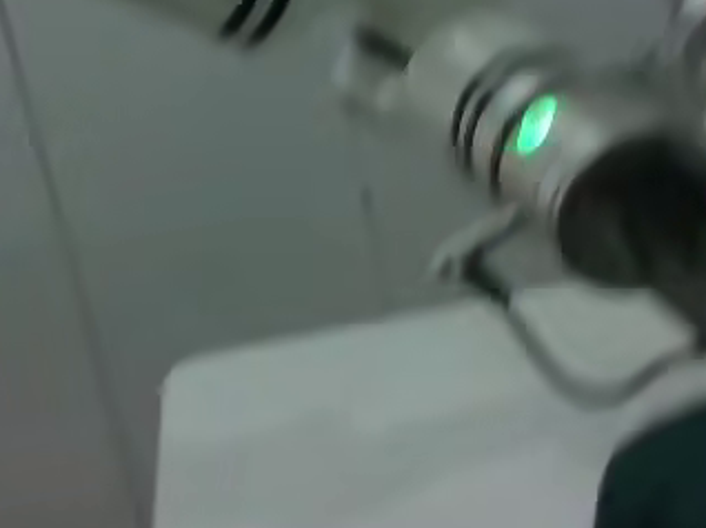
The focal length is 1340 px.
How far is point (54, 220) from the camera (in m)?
1.65
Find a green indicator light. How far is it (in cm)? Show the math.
Pixel: (540, 114)
Opposite edges: (522, 153), (550, 95)
Apparent size = √((550 - 522)² + (153 - 95)²) = 64 px
Physical size ≈ 2.2 cm
Depth = focal length · physical size / apparent size = 1340 · 2.2 / 64 = 46.1 cm
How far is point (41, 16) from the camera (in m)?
1.55
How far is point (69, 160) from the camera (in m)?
1.62
